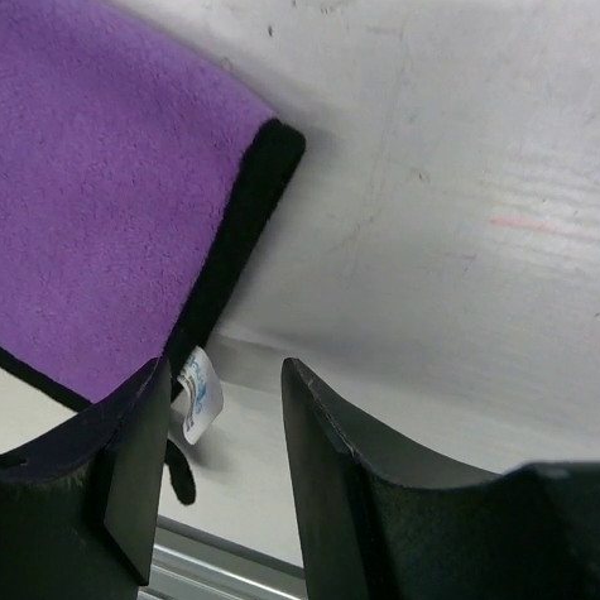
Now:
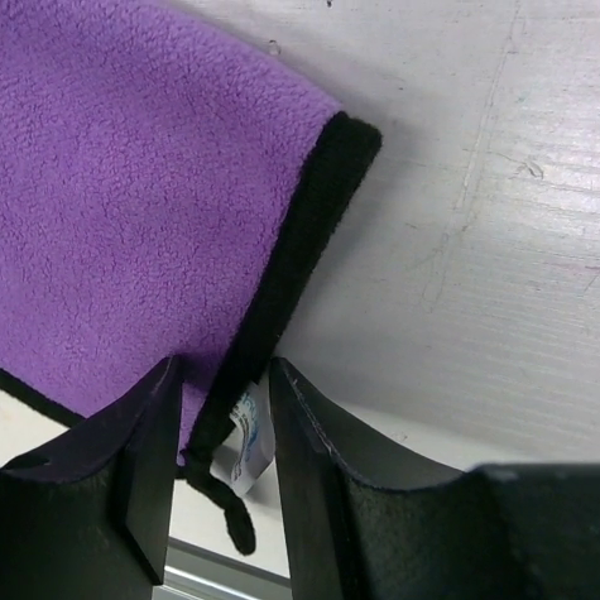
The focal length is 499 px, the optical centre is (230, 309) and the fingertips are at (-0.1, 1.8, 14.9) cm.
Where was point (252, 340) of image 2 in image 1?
[199, 307]
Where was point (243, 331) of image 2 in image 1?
[192, 299]
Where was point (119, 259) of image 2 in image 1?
[90, 232]
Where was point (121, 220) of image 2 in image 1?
[95, 198]
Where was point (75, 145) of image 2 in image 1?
[60, 131]
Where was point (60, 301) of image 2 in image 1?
[34, 268]
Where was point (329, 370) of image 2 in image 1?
[263, 334]
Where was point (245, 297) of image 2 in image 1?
[195, 269]
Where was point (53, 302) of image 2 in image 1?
[28, 269]
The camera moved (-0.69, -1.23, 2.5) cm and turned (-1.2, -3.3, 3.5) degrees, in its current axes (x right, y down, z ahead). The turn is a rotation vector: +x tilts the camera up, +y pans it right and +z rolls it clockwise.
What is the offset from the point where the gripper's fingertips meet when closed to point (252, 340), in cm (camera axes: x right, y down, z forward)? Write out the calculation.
Same point in image 1: (199, 307)
Lens distortion: small
With the camera's turn undone = (199, 307) rotated by (1.2, 3.3, -3.5) degrees = (227, 298)
Shift in y = 298 − 340 = -42 px
Pixels from centre = 298 − 309 = -11 px
Depth = (focal length × move down − pixels from centre × move ahead) ÷ shift = (499 × (-1.23) − (-11) × 2.5) ÷ (-42) = (-613.77 − (-27.5)) ÷ (-42) = -586.27 ÷ (-42) = 14.0 cm
Right of the camera = (x − centre x) × depth ÷ focal length = (252 − 230) × 14.0 ÷ 499 = 0.6 cm
Down from the camera = (y − centre y) × depth ÷ focal length = (340 − 309) × 14.0 ÷ 499 = 0.9 cm
Offset = (right, down, depth) − fingertips = (0.6, 0.9, 14.0) − (-0.1, 1.8, 14.9) = (0.7, -0.9, -0.9) cm
Is that point where the fingertips would close? maybe
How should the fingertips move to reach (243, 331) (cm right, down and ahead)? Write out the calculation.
Same point in image 1: (192, 299)
Lens distortion: small
With the camera's turn undone = (192, 299) rotated by (1.2, 3.3, -3.5) degrees = (220, 290)
Shift in y = 290 − 331 = -41 px
Pixels from centre = 290 − 309 = -19 px
Depth = (focal length × move down − pixels from centre × move ahead) ÷ shift = (499 × (-1.23) − (-19) × 2.5) ÷ (-41) = (-613.77 − (-47.5)) ÷ (-41) = -566.27 ÷ (-41) = 13.8 cm
Right of the camera = (x − centre x) × depth ÷ focal length = (243 − 230) × 13.8 ÷ 499 = 0.4 cm
Down from the camera = (y − centre y) × depth ÷ focal length = (331 − 309) × 13.8 ÷ 499 = 0.6 cm
Offset = (right, down, depth) − fingertips = (0.4, 0.6, 13.8) − (-0.1, 1.8, 14.9) = (0.5, -1.2, -1.1) cm
Is that point where the fingertips would close? maybe
